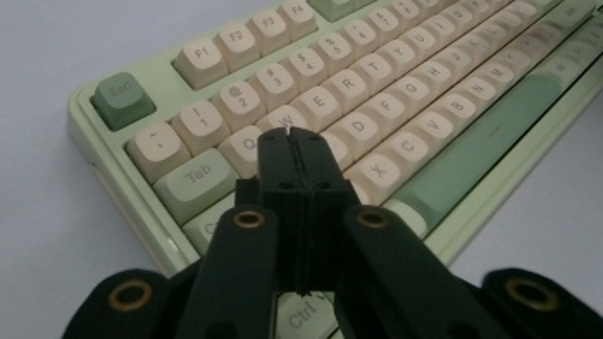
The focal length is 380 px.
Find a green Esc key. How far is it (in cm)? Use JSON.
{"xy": [123, 102], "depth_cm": 14.1}
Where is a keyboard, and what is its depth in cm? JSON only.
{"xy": [441, 66], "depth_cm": 18.2}
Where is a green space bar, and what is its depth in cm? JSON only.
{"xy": [431, 193], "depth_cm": 14.0}
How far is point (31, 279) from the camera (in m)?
0.137
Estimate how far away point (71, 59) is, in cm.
20.4
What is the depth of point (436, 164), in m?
0.148
